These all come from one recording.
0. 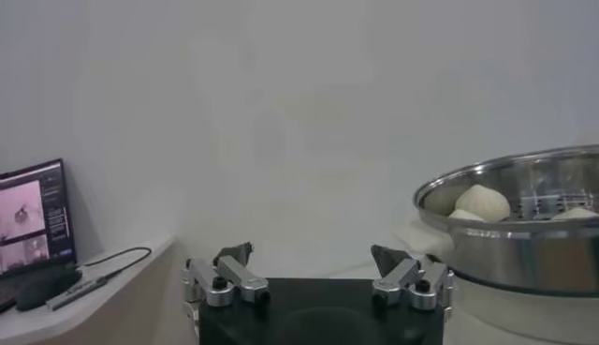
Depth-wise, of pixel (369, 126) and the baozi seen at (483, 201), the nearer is the baozi seen at (483, 201).
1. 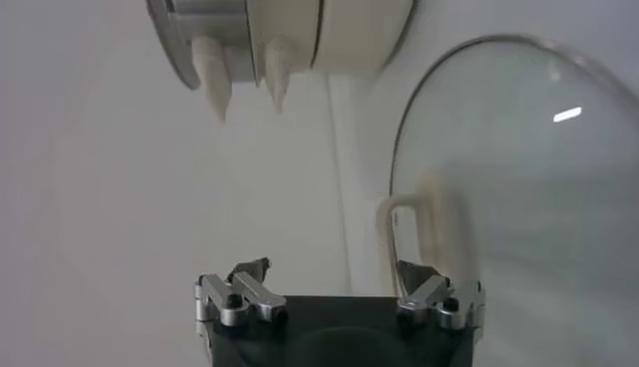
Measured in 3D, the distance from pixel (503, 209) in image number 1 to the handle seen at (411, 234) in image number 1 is 14.2 centimeters.
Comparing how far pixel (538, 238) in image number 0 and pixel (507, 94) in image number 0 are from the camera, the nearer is pixel (538, 238) in image number 0.
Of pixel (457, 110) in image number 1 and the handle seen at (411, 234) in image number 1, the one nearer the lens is pixel (457, 110) in image number 1.
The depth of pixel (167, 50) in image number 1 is 27.1 centimeters.
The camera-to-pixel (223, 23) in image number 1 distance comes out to 25.7 centimeters.
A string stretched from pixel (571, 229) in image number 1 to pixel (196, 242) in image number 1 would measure 59.2 centimeters.
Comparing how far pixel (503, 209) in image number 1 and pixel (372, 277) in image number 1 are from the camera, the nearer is pixel (503, 209) in image number 1.
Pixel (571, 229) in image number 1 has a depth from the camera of 17.3 centimeters.
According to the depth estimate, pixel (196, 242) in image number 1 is 62.5 centimeters from the camera.
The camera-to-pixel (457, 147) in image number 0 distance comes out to 70.5 centimeters.
